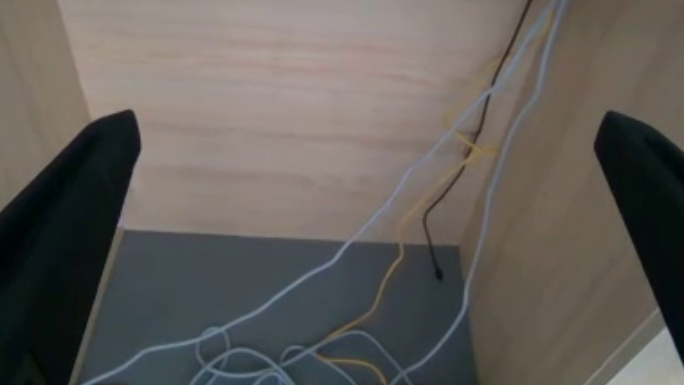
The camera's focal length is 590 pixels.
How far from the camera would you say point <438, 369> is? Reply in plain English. Point <438, 369> has a depth from the camera of 119.2 centimeters.
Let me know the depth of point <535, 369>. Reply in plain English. The distance from the camera to point <535, 369> is 93.9 centimeters.
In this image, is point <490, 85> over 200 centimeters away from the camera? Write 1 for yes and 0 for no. 0
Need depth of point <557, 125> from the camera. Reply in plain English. Along the camera's viewing axis, point <557, 125> is 88.0 centimeters out.
